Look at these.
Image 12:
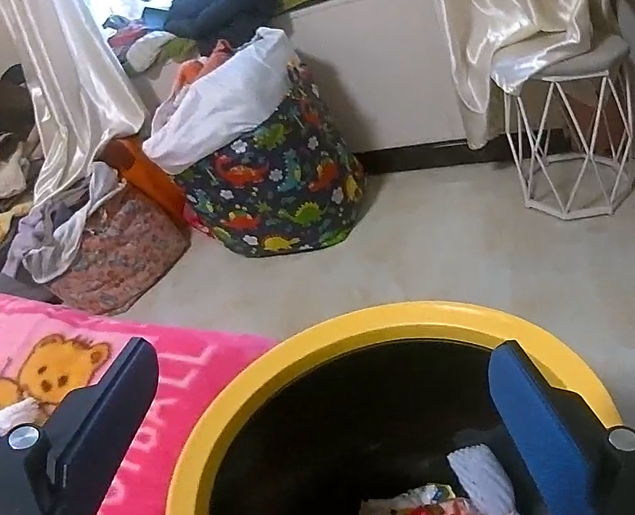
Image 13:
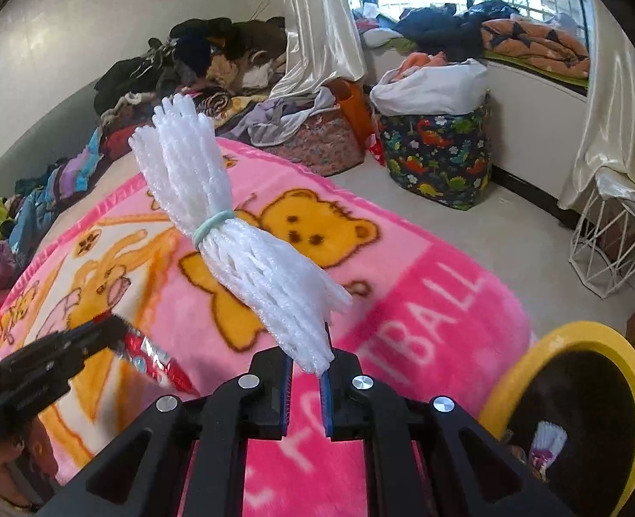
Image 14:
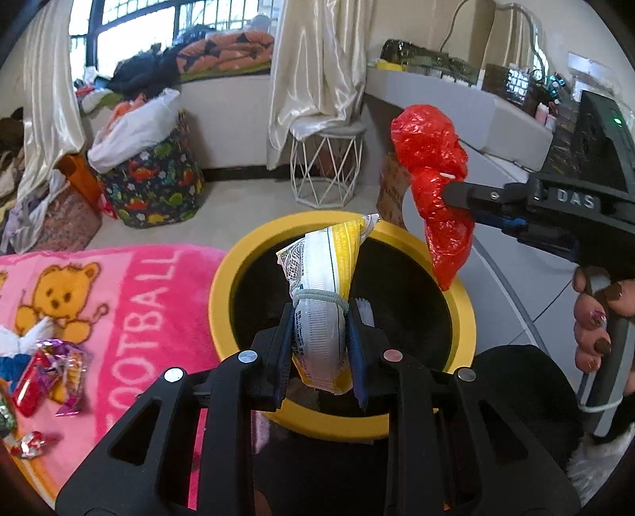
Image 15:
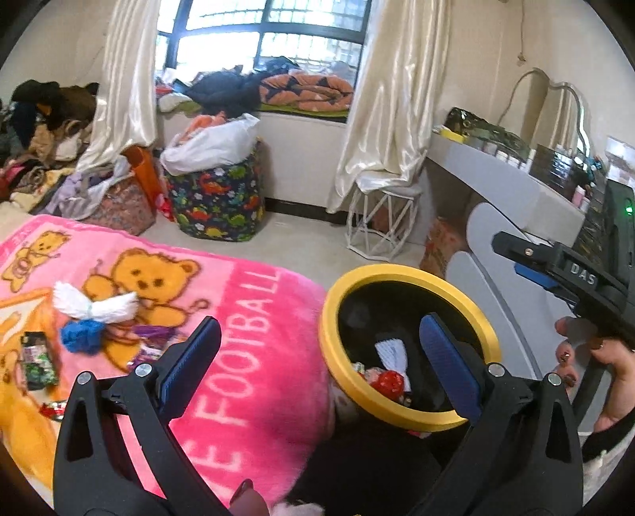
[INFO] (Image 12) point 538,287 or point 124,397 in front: point 124,397
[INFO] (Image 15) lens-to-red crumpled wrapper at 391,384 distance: 38.2 centimeters
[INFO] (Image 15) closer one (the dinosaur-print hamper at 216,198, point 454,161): point 454,161
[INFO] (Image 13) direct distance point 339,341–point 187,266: 20.8 centimeters
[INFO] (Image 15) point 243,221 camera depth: 120.1 centimeters
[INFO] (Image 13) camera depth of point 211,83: 123.8 centimeters
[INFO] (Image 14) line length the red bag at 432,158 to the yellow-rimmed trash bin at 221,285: 21.0 centimeters
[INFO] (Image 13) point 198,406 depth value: 6.7 centimeters
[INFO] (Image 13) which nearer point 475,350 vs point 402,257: point 475,350
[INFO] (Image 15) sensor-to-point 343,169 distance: 123.2 centimeters
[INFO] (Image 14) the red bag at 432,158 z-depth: 15.0 centimeters
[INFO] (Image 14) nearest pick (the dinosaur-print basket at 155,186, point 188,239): the dinosaur-print basket at 155,186
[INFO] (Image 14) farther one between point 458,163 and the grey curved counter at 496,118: the grey curved counter at 496,118
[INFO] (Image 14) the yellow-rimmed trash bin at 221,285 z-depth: 21.9 centimeters
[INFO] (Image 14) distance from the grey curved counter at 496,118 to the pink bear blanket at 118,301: 72.8 centimeters
